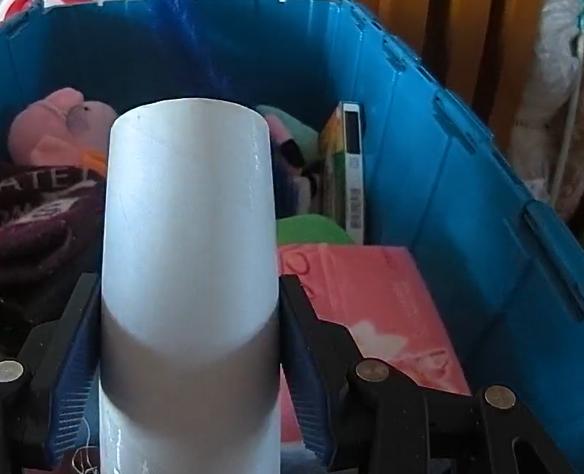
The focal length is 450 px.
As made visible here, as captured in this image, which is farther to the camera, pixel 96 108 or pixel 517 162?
pixel 517 162

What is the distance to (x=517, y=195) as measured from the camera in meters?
0.175

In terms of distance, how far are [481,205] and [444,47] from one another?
1.803 ft

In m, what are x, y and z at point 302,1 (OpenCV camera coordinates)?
(0.021, -0.246, 0.427)

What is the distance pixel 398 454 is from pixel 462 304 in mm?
159

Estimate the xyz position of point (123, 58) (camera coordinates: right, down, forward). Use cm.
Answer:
(-18.3, -19.7, 43.7)

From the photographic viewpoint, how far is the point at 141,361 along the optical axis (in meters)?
0.096

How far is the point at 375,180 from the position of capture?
34.9cm

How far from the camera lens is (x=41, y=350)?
0.262ft

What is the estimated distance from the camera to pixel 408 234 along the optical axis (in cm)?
28.7

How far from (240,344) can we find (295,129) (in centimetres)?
32.7

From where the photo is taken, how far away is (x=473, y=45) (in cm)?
64.3

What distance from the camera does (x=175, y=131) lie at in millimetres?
102

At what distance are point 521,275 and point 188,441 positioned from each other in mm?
141

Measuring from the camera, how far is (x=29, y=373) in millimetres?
72

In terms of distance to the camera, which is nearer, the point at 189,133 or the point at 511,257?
the point at 189,133

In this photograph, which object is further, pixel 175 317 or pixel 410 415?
pixel 175 317

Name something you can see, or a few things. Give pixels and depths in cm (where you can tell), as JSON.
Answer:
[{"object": "pink packet", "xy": [372, 312]}, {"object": "white cylinder", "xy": [192, 290], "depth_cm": 9.8}, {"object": "dark knitted textile", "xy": [11, 232]}, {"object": "blue plastic bin", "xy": [473, 196], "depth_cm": 20.8}]
